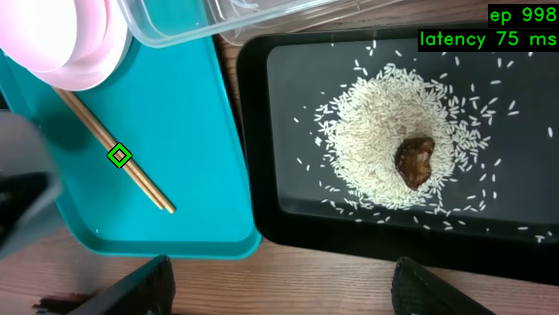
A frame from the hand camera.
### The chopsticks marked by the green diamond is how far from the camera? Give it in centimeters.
37.0 cm.

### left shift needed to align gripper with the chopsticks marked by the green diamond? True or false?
True.

